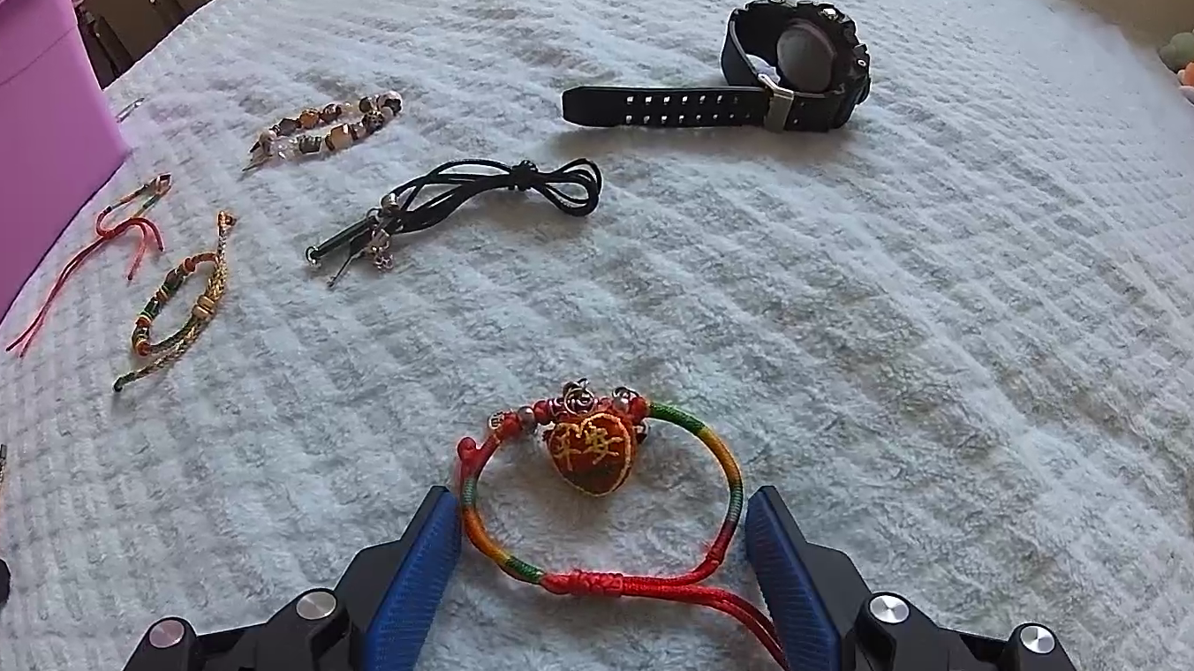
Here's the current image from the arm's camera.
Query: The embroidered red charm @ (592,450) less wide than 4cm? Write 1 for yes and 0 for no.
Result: 1
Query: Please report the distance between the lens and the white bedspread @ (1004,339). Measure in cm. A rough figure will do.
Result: 14
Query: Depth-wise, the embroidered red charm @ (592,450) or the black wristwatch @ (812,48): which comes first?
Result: embroidered red charm
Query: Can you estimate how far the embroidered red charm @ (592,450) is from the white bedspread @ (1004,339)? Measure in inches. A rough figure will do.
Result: 5
